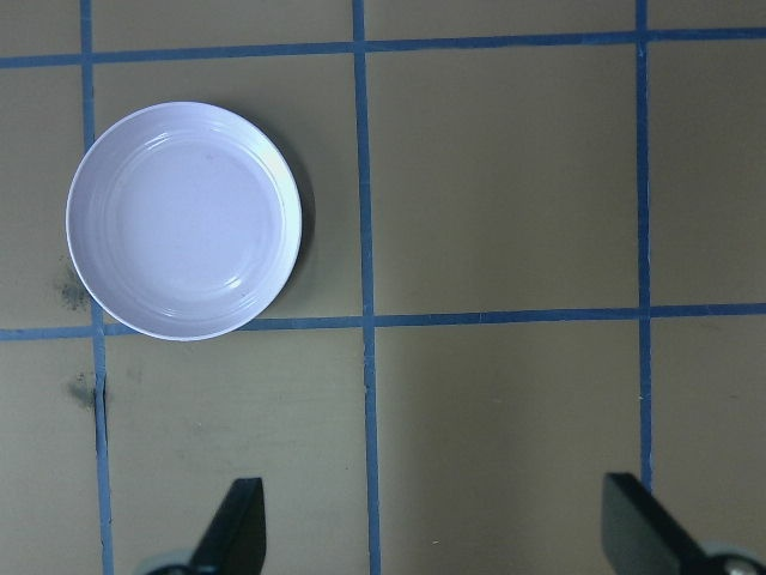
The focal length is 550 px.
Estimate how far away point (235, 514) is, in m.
0.12
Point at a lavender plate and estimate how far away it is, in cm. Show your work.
Position in the image: (183, 218)
Edge pixels: (184, 102), (184, 340)
Size in the image = 340 - 102 = 238 px
Real size ≈ 19.9 cm
Depth = focal length * real size / size in the image = 550 * 19.9 / 238 = 46.0 cm
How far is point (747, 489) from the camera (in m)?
0.48
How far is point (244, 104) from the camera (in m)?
0.48
